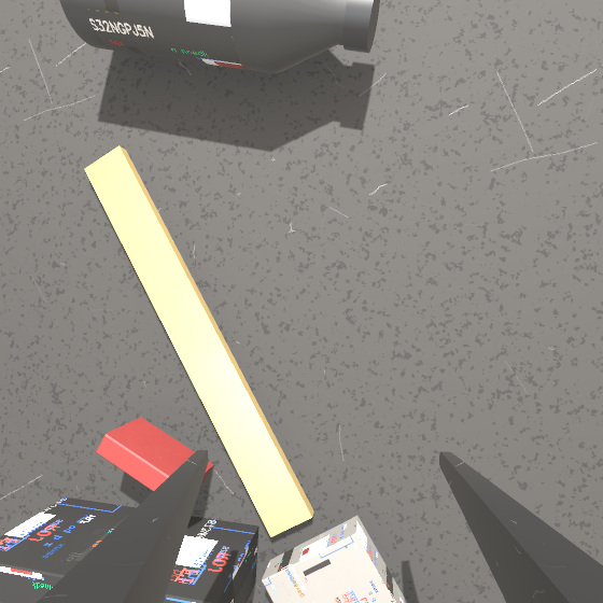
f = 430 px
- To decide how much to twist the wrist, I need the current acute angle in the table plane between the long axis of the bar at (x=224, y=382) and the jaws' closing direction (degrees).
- 60°.
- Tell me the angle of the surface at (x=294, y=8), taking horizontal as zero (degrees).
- 40°.
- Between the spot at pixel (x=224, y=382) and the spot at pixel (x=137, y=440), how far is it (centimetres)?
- 6 cm.
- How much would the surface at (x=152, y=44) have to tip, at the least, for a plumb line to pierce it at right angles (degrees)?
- 82°.
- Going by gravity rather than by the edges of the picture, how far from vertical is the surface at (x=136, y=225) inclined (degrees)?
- 90°.
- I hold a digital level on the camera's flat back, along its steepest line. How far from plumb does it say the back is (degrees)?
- 80°.
